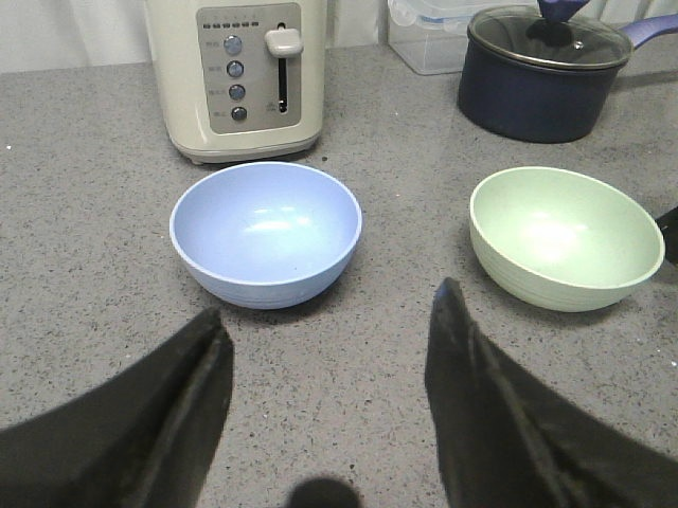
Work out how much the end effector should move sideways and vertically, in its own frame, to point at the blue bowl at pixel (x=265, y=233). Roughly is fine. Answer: left by 6cm; down by 8cm
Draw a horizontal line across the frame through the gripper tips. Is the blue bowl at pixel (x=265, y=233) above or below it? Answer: above
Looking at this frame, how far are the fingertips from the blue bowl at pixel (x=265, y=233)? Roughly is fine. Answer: 31cm
